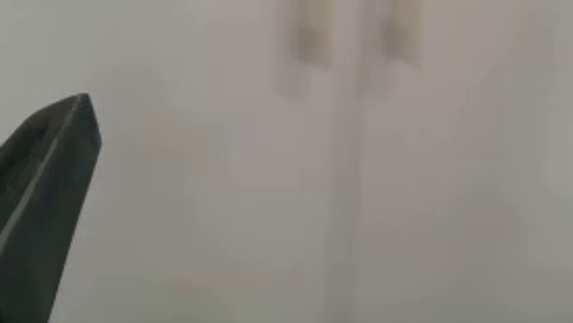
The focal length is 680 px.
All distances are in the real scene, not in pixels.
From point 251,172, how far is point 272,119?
0.207 feet

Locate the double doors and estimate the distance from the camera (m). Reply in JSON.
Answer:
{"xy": [354, 73], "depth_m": 0.608}

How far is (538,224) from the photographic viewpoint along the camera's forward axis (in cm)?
75.5

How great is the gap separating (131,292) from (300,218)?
198mm

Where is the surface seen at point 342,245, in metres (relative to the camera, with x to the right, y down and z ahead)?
(0.061, 0.089, 0.730)

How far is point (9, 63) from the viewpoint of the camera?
559 mm

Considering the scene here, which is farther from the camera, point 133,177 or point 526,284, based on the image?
point 526,284

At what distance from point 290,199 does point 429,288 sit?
224mm

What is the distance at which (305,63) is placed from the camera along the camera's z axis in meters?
0.595

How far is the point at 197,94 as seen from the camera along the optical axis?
0.598 m

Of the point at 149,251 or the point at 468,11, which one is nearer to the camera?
the point at 468,11

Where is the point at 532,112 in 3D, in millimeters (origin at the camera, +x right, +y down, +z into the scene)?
(245, -49, 663)

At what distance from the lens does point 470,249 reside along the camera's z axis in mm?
763

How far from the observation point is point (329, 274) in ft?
2.472

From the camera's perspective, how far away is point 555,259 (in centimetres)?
79.4

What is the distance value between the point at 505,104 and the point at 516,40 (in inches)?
2.71

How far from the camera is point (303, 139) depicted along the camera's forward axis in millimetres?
642

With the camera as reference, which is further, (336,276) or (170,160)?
(336,276)
